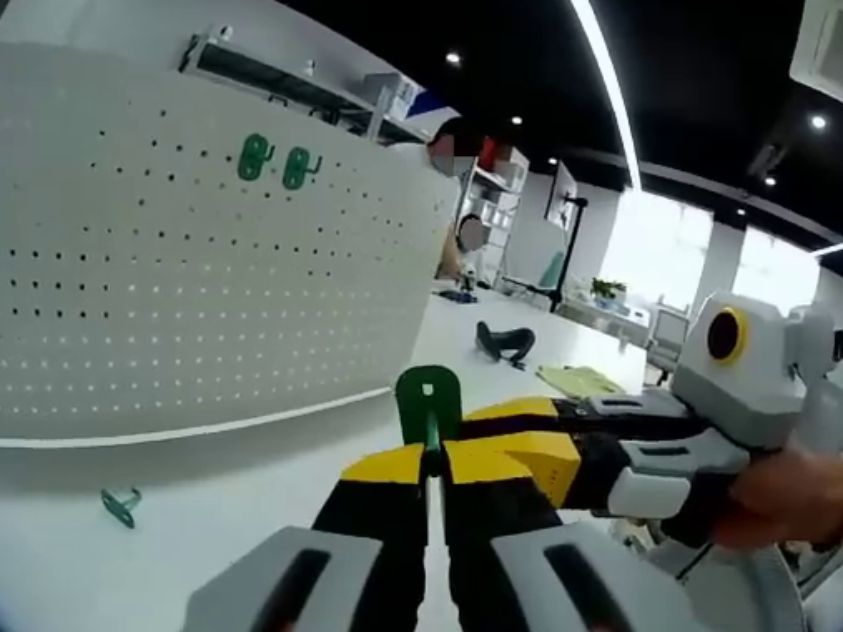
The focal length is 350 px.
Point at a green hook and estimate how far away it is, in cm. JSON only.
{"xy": [428, 401], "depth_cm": 13.2}
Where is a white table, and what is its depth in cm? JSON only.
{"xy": [220, 521], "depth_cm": 22.3}
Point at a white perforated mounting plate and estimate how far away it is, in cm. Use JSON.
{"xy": [137, 271], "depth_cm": 23.5}
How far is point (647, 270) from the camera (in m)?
4.826
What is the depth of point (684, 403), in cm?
14.4
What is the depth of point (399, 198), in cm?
46.9
